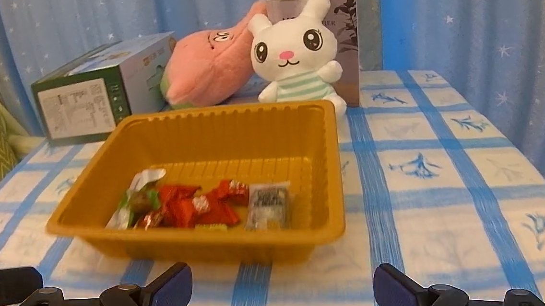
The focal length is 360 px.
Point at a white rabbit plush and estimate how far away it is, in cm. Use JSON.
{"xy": [293, 51], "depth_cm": 45.2}
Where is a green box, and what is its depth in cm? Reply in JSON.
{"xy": [82, 99], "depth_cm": 51.7}
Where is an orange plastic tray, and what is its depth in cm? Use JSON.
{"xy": [255, 142], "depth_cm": 43.4}
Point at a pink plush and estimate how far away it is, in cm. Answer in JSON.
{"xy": [207, 67], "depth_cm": 54.6}
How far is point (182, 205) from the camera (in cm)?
34.0
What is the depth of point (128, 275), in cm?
31.7
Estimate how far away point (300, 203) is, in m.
0.375
